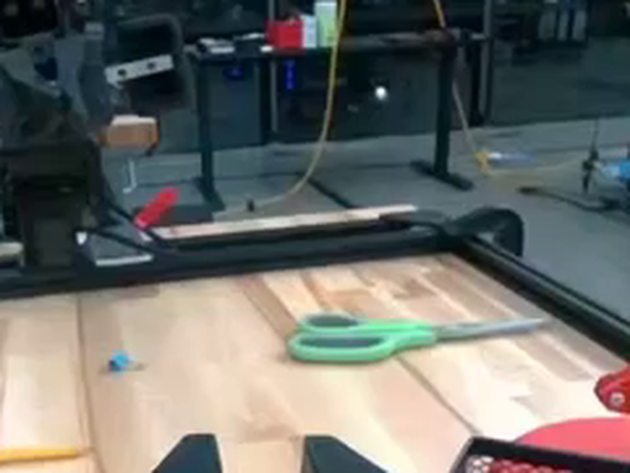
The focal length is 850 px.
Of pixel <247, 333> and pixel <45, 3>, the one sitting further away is pixel <247, 333>.
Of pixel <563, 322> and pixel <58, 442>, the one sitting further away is pixel <563, 322>.
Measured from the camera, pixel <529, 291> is 71.2 centimetres away.
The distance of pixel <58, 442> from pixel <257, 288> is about 29.3 centimetres.
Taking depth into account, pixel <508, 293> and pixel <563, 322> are 7.2 centimetres apart.
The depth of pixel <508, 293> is 71.9 centimetres.
